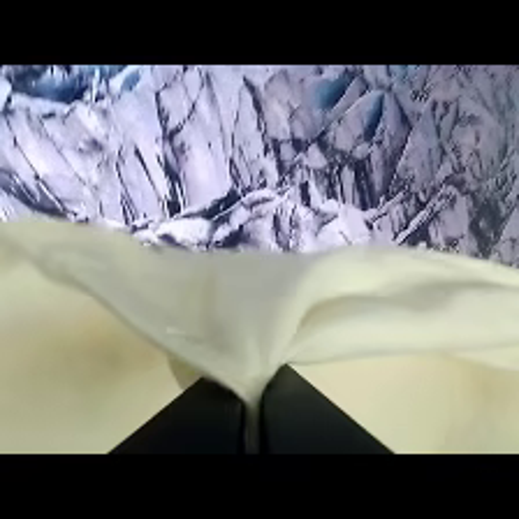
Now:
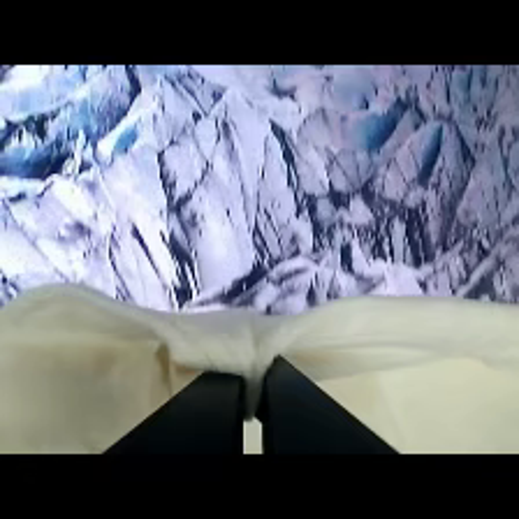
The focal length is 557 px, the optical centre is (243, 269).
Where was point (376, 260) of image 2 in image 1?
[329, 199]
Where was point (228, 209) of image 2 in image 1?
[209, 143]
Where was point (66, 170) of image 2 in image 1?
[85, 98]
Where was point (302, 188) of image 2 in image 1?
[268, 133]
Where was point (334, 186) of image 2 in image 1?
[295, 134]
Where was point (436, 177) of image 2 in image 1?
[379, 136]
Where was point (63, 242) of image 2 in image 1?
[82, 153]
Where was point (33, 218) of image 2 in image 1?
[60, 132]
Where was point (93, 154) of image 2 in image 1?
[106, 88]
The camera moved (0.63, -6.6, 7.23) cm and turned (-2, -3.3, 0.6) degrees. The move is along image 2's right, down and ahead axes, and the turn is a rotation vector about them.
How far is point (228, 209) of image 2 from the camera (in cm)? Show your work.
Same point in image 1: (209, 143)
Lens distortion: small
Corrected for the turn = (209, 143) rotated by (2, 3.3, -0.6) degrees = (240, 123)
Disparity in y = 123 − 209 = -86 px
Pixels from centre = 123 − 269 = -146 px
Depth = (focal length × move down − pixels from centre × move ahead) / disparity = (557 × (-6.6) − (-146) × 7.23) / (-86) = (-3676.2 − (-1055.58)) / (-86) = -2620.62 / (-86) = 30.5 cm
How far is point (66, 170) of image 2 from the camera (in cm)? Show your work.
Same point in image 1: (85, 98)
Lens distortion: small
Corrected for the turn = (85, 98) rotated by (2, 3.3, -0.6) degrees = (116, 81)
Disparity in y = 81 − 170 = -89 px
Pixels from centre = 81 − 269 = -188 px
Depth = (focal length × move down − pixels from centre × move ahead) / disparity = (557 × (-6.6) − (-188) × 7.23) / (-89) = (-3676.2 − (-1359.24)) / (-89) = -2316.96 / (-89) = 26.0 cm
